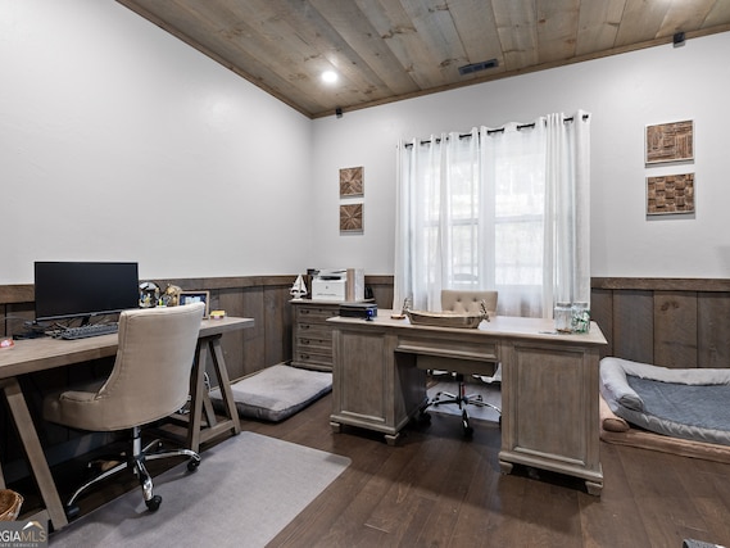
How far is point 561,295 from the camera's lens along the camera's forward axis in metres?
3.22

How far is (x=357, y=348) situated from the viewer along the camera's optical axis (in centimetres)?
248

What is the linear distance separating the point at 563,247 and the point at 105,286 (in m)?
3.52

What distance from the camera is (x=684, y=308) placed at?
2975mm

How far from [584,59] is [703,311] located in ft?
7.96

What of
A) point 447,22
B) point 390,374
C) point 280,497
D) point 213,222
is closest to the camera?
point 280,497

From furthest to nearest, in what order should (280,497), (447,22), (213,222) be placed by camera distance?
1. (213,222)
2. (447,22)
3. (280,497)

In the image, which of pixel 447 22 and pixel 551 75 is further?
pixel 551 75

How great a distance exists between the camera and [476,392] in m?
3.39

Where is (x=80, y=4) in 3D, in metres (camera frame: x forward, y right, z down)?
(2.43, -1.83, -1.74)

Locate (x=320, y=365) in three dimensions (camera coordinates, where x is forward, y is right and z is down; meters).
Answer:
(3.93, -0.47, 0.97)

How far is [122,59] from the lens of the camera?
2.67 metres

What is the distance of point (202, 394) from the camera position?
7.85ft

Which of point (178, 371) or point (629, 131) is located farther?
point (629, 131)

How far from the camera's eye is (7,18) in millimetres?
2128

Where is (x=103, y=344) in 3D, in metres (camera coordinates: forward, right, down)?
(1.90, -1.32, 0.36)

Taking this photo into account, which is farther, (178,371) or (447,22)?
(447,22)

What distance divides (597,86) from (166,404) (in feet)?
13.6

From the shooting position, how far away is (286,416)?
2.86m

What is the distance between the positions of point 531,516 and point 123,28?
3933 millimetres

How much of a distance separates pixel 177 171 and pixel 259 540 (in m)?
2.70

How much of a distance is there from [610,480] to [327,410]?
77.3 inches

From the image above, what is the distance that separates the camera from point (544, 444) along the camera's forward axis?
193cm
